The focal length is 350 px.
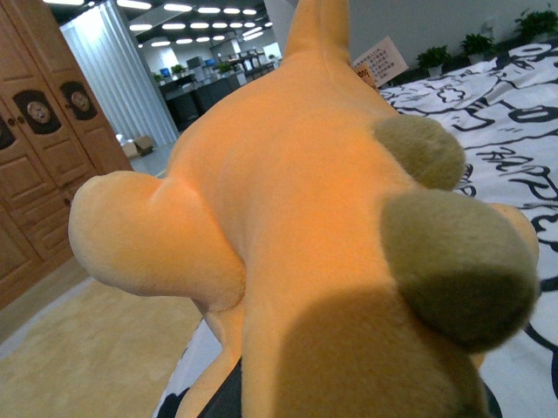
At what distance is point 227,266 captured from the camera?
0.112m

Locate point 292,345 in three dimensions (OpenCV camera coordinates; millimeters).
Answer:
(2, 23, 61)

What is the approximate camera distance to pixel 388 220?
0.202 ft

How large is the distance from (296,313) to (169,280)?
0.213 feet

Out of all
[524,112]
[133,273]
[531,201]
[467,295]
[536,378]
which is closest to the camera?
[467,295]

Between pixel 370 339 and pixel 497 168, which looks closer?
pixel 370 339

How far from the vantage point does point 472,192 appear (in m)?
0.483

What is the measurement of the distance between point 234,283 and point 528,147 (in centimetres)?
60.7

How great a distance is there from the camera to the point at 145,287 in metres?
0.115

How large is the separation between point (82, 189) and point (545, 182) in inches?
20.79

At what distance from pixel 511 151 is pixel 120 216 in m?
0.620

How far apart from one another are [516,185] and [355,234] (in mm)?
505

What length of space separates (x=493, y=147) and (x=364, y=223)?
645 millimetres

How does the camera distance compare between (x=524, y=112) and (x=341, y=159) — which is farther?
(x=524, y=112)

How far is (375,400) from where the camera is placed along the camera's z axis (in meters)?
0.055

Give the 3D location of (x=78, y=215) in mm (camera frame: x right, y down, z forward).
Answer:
(-66, 1, 114)

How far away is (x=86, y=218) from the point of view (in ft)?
0.368

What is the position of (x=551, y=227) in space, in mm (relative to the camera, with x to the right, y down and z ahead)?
(289, 16, 364)

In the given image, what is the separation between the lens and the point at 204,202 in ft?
0.378

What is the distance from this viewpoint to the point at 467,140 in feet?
2.144

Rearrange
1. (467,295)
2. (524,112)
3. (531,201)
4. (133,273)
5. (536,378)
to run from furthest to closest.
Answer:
(524,112)
(531,201)
(536,378)
(133,273)
(467,295)

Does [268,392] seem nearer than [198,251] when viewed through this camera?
Yes

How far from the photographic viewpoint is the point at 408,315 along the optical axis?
0.056 m
